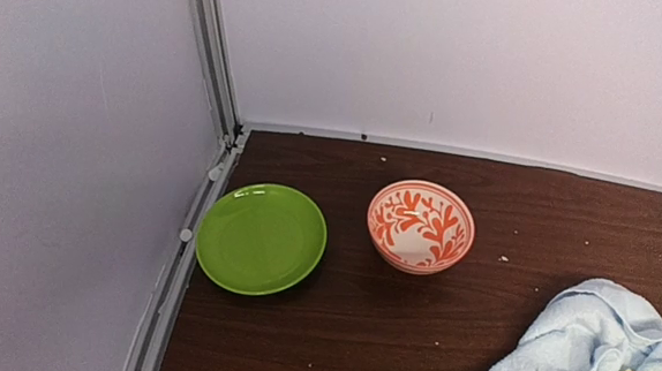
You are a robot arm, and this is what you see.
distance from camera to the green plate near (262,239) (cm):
44
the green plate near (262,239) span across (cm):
15
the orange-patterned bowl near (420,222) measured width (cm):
11
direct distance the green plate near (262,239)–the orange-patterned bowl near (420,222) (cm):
18
